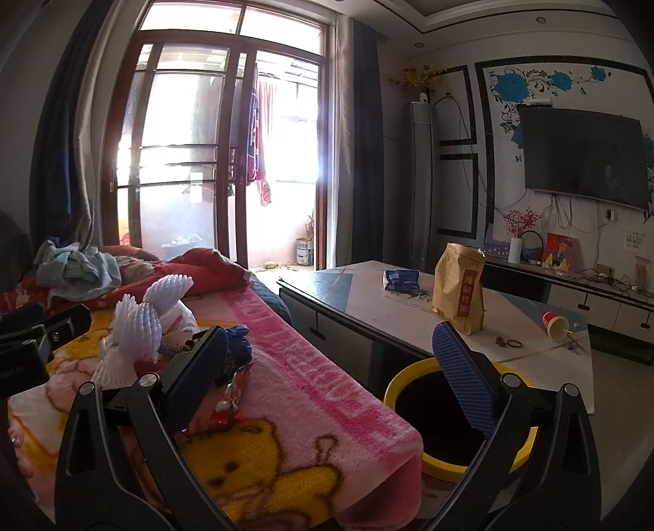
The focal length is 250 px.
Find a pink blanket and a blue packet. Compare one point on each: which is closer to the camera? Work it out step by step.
Pink blanket: at (316, 449), depth: about 19.3 cm
Blue packet: at (403, 281), depth: about 105.7 cm
Compare the depths: 19.3 < 105.7
Closer: pink blanket
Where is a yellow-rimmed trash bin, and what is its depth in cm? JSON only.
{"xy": [421, 395], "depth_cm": 40.1}
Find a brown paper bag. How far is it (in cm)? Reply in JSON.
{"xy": [457, 288], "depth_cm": 66.9}
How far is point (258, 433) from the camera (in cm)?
20.6
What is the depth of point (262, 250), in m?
2.840
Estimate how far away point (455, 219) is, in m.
2.220
